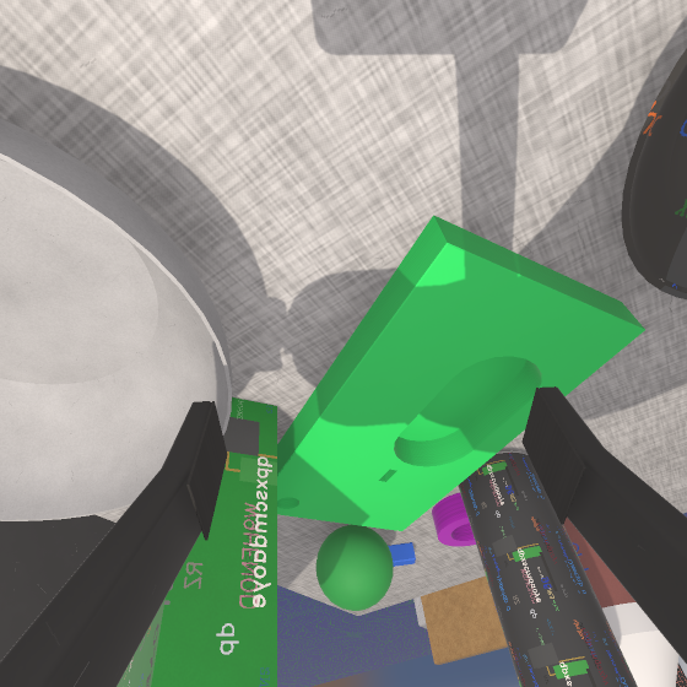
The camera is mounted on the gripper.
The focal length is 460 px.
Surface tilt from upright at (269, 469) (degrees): 0
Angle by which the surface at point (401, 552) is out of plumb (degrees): 0
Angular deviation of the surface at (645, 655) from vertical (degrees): 36
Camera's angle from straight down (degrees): 44
